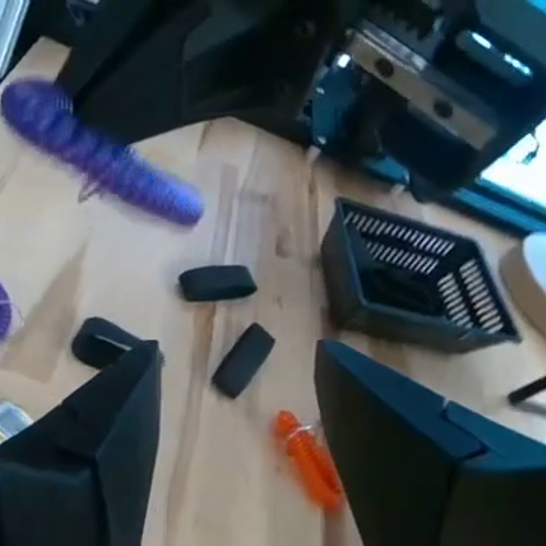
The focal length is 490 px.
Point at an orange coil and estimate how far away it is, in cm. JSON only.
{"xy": [308, 454], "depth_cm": 31.0}
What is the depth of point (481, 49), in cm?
12.6
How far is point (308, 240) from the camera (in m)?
0.456
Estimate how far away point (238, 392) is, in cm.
32.1
